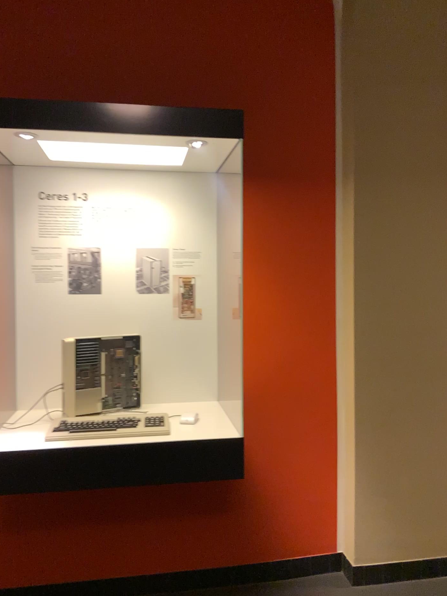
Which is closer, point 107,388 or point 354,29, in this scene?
point 107,388

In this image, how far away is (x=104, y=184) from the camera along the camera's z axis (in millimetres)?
1754

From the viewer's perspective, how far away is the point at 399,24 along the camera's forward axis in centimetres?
243

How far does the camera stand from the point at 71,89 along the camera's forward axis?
2292mm

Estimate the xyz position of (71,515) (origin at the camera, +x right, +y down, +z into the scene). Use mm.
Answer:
(-689, 985, 2334)

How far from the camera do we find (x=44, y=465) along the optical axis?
5.66ft

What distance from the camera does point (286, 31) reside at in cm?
248

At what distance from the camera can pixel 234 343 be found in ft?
7.76

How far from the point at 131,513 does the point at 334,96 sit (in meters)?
2.23

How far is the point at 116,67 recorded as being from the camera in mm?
2320

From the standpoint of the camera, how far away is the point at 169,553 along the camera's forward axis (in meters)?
2.44

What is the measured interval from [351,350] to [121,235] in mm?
1269

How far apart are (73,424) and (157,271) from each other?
678 mm

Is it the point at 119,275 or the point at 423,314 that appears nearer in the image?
the point at 119,275

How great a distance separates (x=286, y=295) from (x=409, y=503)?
118 centimetres

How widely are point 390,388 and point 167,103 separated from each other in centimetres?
171

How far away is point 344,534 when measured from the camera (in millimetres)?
2537

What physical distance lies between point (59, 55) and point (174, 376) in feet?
5.08

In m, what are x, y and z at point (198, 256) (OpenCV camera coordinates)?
(-0.09, -0.15, 1.83)

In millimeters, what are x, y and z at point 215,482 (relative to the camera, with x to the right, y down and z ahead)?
(-38, 840, 2352)

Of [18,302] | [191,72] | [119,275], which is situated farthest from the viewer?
[191,72]

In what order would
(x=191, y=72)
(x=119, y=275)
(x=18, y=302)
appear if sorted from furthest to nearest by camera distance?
(x=191, y=72) > (x=18, y=302) > (x=119, y=275)
